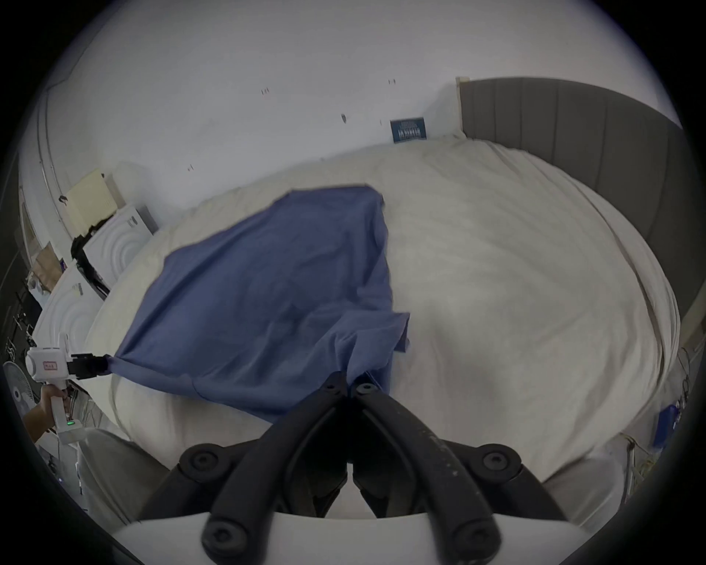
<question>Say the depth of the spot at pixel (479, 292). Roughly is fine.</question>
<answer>I'd estimate 8 in.</answer>
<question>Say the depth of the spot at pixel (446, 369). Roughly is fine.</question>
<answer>I'd estimate 7 in.</answer>
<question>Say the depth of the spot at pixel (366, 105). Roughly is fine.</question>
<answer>I'd estimate 31 in.</answer>
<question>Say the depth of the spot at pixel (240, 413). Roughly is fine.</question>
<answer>I'd estimate 7 in.</answer>
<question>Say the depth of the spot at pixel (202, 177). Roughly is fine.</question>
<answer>I'd estimate 38 in.</answer>
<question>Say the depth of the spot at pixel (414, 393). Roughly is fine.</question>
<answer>I'd estimate 6 in.</answer>
